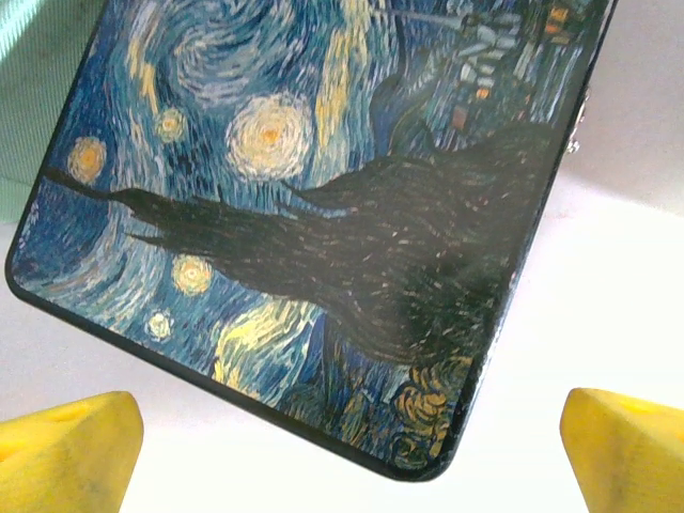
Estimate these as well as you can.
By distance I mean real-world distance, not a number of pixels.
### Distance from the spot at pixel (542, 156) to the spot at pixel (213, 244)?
4.3 inches

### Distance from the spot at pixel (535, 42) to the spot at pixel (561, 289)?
4.6 inches

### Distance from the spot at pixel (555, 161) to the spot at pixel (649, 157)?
4.3 inches

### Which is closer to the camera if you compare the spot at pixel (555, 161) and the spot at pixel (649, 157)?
The spot at pixel (555, 161)

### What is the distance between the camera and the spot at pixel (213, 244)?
5.7 inches

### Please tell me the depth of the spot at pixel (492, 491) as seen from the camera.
7.7 inches

